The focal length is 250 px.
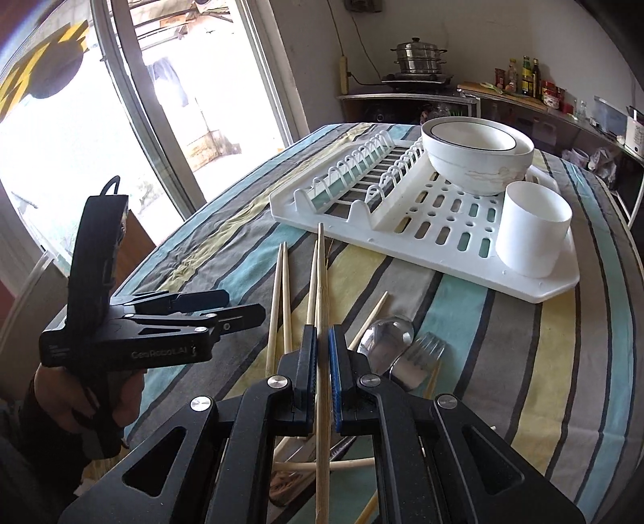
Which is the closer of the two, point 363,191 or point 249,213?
point 363,191

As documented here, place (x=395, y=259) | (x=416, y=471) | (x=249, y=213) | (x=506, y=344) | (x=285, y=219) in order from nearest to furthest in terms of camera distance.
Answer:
(x=416, y=471), (x=506, y=344), (x=395, y=259), (x=285, y=219), (x=249, y=213)

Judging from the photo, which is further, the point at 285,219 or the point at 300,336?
the point at 285,219

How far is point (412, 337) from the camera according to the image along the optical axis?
0.546 ft

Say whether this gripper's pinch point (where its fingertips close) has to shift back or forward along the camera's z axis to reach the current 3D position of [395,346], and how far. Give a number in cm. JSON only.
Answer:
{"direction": "forward", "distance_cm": 3.5}

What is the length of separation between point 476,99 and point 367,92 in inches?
22.64

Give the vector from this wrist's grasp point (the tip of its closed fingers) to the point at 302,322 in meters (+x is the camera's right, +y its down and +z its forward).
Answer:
(-0.016, 0.007, 0.074)

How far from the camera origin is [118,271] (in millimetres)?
665

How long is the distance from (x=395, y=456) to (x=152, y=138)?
3.400 feet

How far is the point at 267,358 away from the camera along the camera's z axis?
18.5cm

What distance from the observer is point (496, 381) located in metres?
0.126

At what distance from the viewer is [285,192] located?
34.0 cm

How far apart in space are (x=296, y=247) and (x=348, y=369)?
202 mm

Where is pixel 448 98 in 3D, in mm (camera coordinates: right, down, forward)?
(566, -758, 791)

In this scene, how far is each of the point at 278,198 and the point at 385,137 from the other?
232 mm

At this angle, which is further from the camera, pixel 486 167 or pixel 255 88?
pixel 255 88

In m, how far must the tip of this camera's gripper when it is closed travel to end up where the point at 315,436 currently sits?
0.070

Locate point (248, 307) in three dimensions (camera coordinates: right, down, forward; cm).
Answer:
(-5.3, 2.7, 17.7)

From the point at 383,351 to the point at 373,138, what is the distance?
362 millimetres

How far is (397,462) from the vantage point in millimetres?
41

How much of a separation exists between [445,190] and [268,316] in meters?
0.262

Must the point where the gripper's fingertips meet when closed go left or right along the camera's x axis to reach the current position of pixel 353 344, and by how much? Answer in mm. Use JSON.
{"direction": "right", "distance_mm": 23}

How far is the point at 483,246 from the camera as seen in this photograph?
19.8 cm

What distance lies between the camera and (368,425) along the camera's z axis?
62 millimetres

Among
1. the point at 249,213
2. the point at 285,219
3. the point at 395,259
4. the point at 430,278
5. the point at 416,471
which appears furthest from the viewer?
the point at 249,213

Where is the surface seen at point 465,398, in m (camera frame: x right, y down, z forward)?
(0.096, 0.084, 0.127)

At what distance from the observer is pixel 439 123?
0.271m
